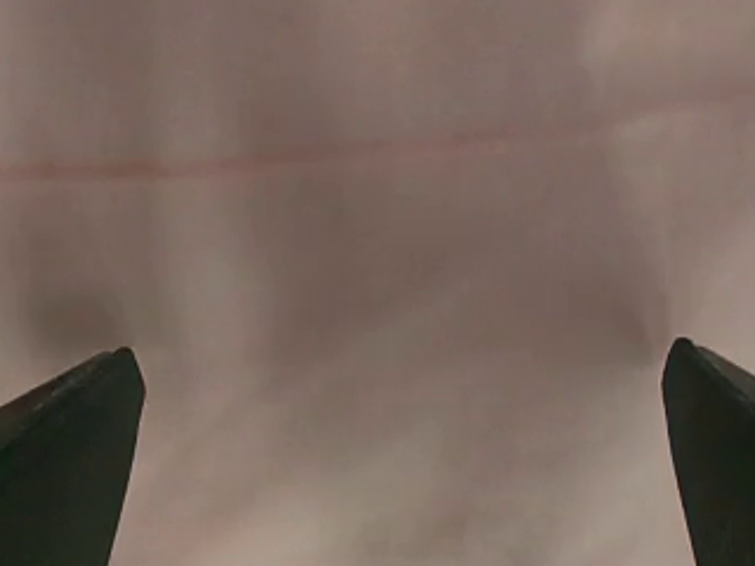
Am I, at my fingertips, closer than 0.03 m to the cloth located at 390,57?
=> no
